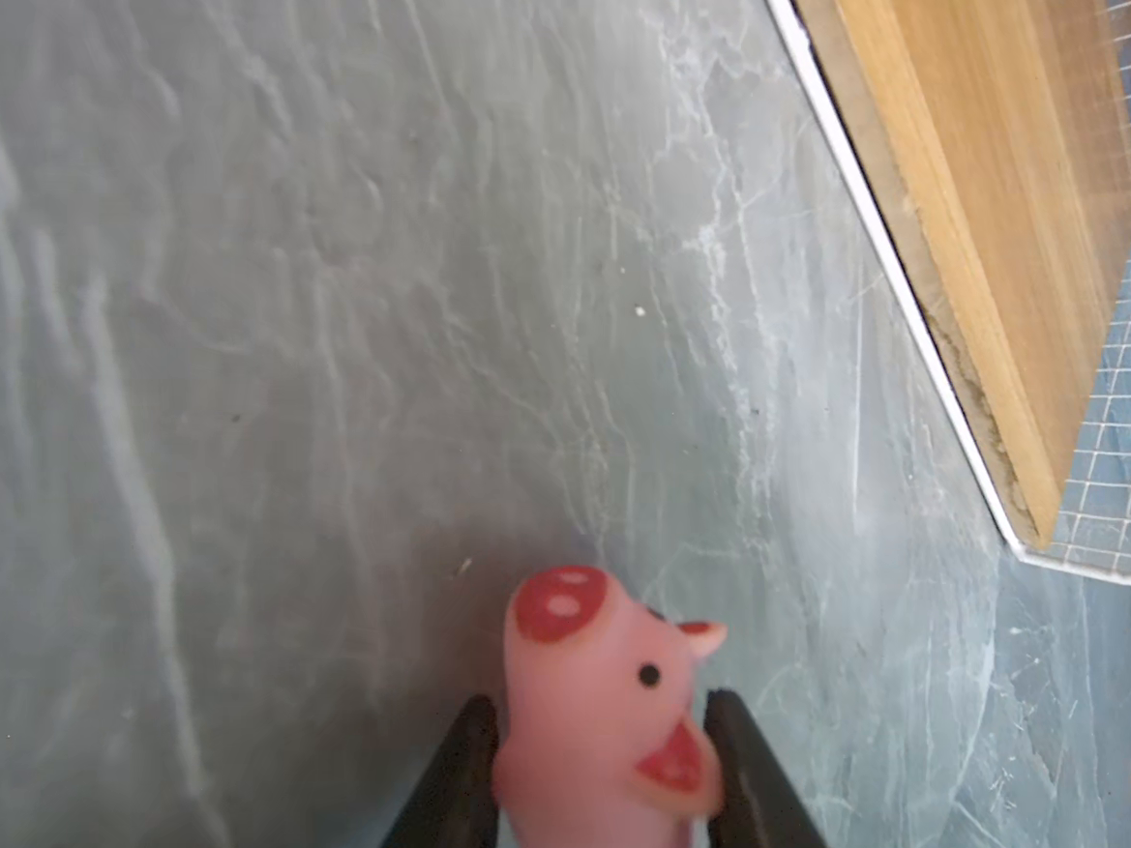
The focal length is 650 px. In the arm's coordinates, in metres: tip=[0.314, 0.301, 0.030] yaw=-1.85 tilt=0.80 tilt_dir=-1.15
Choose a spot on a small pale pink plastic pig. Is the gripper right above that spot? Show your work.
Small pale pink plastic pig: pixel (609, 768)
Where the gripper would land: (595, 723)
Offset right in the picture ≈ -0.008 m (measured in the arm's xy plane; from this camera angle, the point appears right of the landing spot)
Offset up in the picture ≈ 0.002 m
Picture right, in the arm's axes = (cos(yaw), sin(yaw)) = (cos(-1.85), sin(-1.85)) = (-0.276, -0.961)
Picture up, in the arm's axes = (-sin(yaw), cos(yaw)) = (0.961, -0.276)
Move = offset right * picture right + offset up * picture up = -0.008 * (-0.276, -0.961) + 0.002 * (0.961, -0.276) = (0.004, 0.007) m
New position = tip + move = (0.314, 0.301) + (0.004, 0.007) = (0.318, 0.308) m
Distance to move = sqrt(0.004^2 + 0.007^2) = 0.008 m
Lined up (within 0.02 m)? 0.008 < 0.02, so yes
